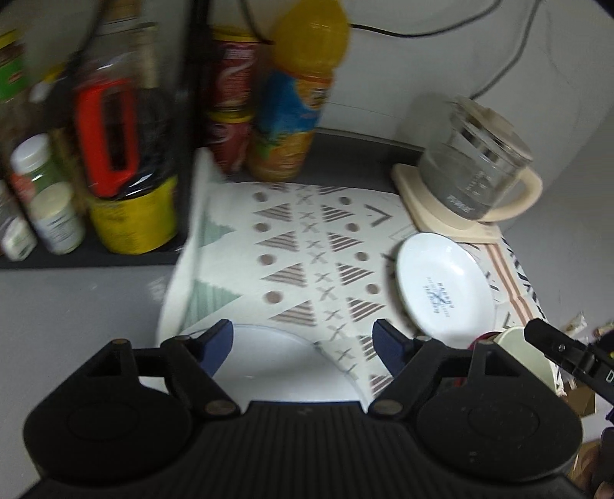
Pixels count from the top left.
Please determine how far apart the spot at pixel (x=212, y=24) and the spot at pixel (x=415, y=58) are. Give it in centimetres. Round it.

About 30 centimetres.

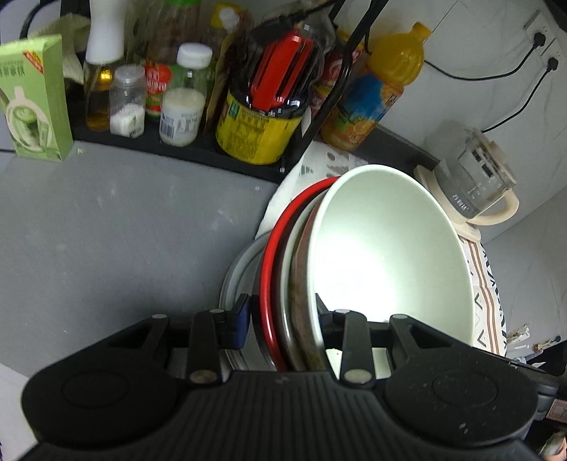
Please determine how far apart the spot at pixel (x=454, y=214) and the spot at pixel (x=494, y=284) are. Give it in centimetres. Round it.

About 26 centimetres.

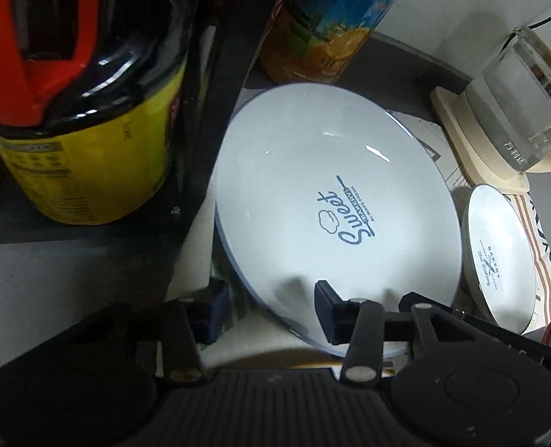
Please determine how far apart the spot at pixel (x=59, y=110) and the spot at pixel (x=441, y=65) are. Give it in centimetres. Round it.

About 46 centimetres.

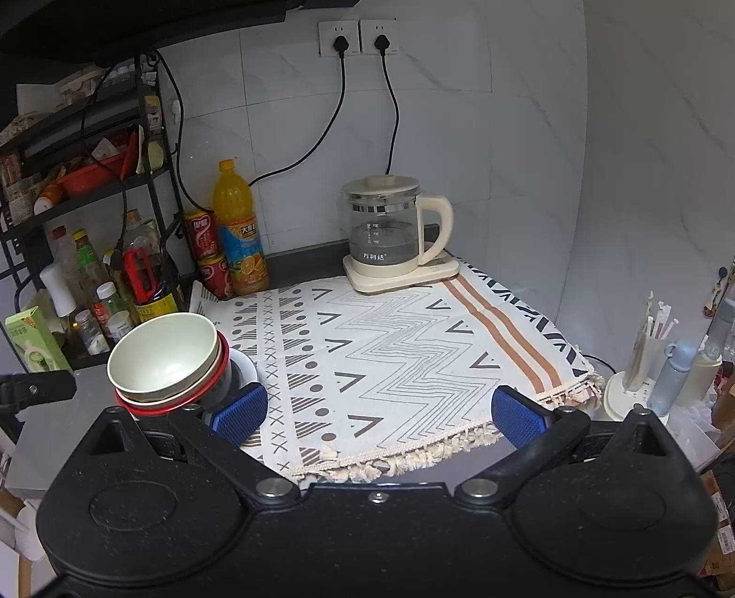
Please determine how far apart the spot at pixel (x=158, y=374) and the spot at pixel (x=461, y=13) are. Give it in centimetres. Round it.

About 95 centimetres.

